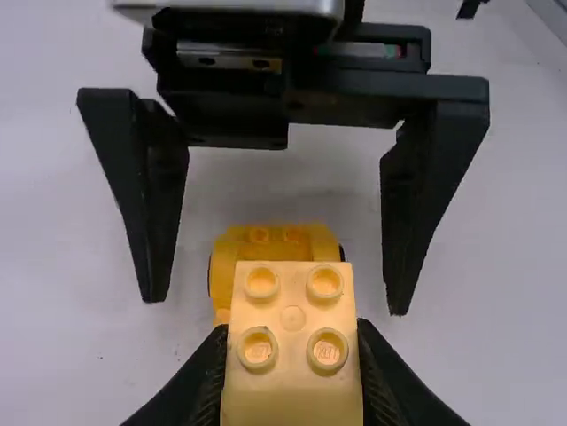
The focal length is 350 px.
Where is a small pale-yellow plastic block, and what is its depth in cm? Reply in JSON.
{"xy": [292, 357], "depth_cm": 8.0}
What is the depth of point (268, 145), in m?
0.168
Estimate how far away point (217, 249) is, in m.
0.148
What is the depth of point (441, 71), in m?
0.271
